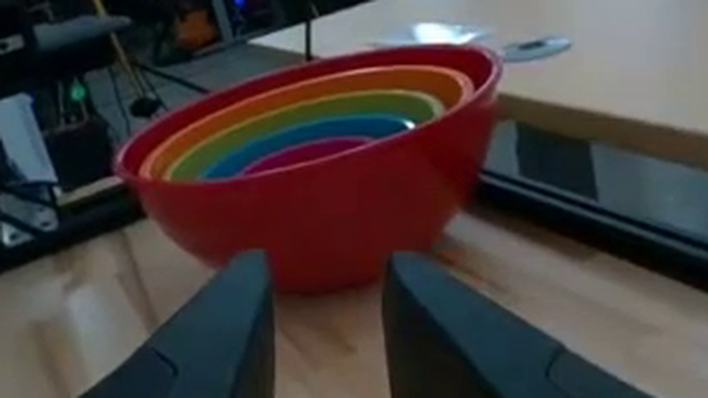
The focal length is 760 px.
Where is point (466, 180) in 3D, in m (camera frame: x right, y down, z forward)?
(0.064, -0.012, 0.460)

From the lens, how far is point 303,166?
398 mm

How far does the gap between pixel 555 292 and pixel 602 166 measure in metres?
0.157

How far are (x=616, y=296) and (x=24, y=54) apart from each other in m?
0.417

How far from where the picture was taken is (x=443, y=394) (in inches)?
3.32

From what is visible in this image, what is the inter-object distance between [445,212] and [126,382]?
0.400 m

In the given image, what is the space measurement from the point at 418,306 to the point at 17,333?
477 millimetres

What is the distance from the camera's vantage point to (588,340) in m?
0.384

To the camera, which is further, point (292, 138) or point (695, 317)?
point (292, 138)

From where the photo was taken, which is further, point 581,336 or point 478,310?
point 581,336

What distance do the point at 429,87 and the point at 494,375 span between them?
497 mm

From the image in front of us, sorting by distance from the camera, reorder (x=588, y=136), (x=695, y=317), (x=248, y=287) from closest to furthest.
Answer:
(x=248, y=287) < (x=695, y=317) < (x=588, y=136)

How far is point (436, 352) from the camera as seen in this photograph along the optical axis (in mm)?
85

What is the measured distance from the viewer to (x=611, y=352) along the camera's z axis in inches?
14.70

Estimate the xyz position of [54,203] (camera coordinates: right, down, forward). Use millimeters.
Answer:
(-273, 5, 662)

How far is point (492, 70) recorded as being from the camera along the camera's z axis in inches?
19.50

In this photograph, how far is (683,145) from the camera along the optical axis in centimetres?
52.1

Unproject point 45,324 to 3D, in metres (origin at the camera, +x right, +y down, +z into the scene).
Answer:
(-0.213, 0.087, 0.504)

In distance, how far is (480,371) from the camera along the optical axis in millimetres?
74

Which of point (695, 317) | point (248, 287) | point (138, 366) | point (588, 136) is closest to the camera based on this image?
point (138, 366)

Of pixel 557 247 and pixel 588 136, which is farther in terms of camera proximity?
pixel 588 136

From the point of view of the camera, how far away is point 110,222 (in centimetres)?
64.7

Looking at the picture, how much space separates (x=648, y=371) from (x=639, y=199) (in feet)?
0.547
